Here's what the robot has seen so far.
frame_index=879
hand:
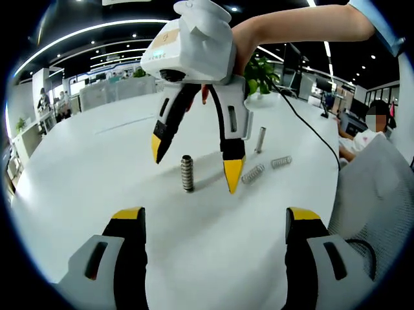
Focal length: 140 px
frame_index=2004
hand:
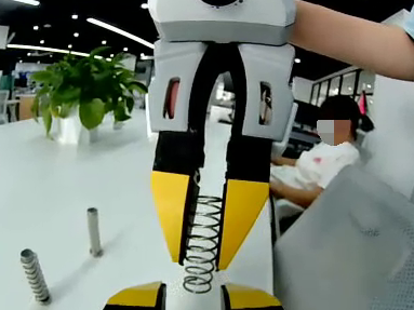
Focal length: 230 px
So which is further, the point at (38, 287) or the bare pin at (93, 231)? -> Looks like the bare pin at (93, 231).
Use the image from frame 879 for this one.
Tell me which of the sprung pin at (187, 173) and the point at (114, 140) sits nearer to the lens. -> The sprung pin at (187, 173) sits closer.
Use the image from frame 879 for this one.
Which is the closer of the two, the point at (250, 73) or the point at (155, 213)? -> Closer: the point at (155, 213)
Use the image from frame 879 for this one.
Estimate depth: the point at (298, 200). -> Approximately 17.8cm.
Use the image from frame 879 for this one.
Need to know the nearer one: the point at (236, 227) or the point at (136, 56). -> The point at (236, 227), I think.
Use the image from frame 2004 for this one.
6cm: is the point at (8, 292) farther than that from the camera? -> yes
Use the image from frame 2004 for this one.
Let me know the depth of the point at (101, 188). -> Roughly 37.8cm from the viewpoint.
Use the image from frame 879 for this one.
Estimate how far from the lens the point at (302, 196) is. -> 18.4cm, roughly.
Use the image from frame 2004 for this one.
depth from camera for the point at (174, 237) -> About 10.8cm.
